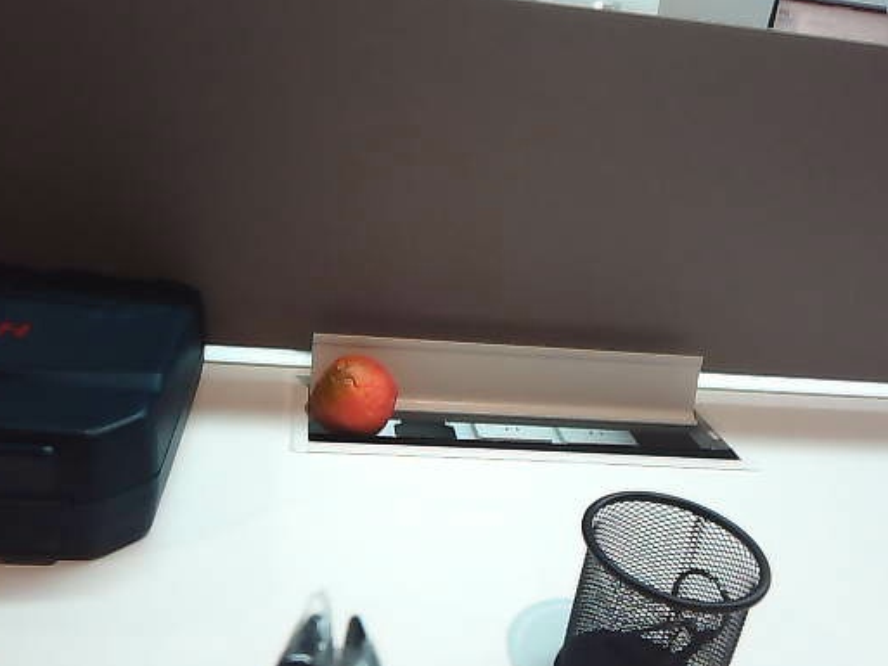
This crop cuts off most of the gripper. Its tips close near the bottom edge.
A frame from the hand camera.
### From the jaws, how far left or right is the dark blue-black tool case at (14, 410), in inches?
Should be 8.6 inches to the left.

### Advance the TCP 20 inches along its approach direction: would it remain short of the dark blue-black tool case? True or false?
false

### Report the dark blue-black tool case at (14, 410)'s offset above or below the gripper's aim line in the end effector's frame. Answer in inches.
Move 7.0 inches down.

